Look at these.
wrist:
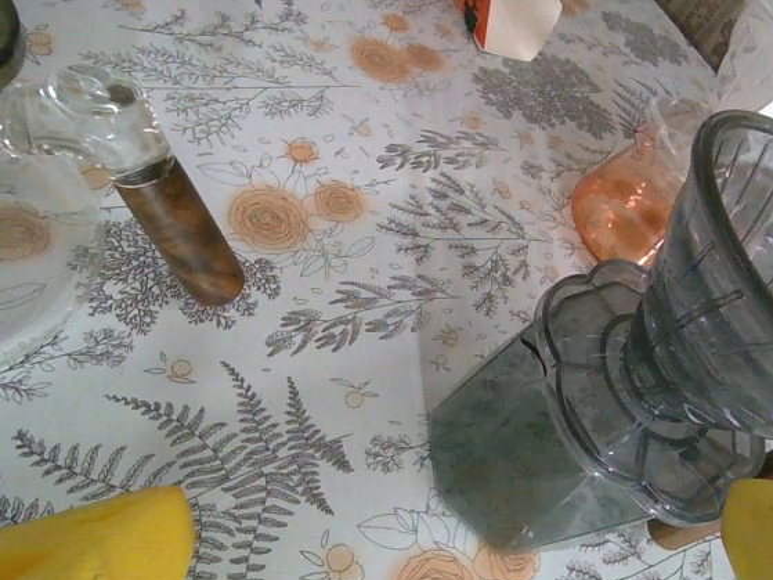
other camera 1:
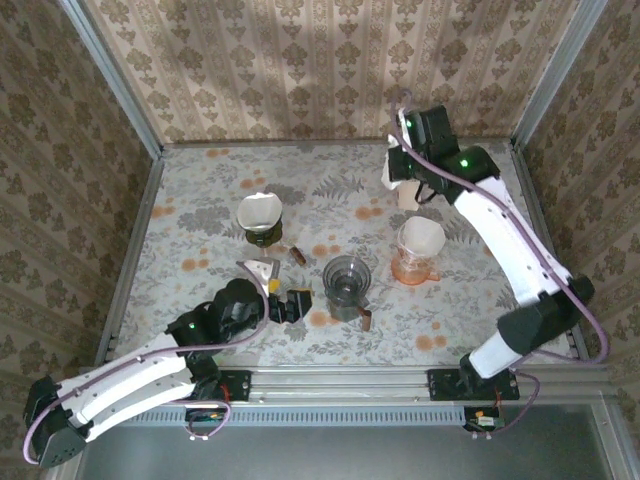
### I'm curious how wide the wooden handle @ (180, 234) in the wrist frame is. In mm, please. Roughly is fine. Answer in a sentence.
I'd put it at 20 mm.

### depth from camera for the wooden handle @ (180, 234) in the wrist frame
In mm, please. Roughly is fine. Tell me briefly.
176 mm or so.

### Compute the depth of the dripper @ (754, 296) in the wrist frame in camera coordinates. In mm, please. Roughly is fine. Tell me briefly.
Estimated at 107 mm.

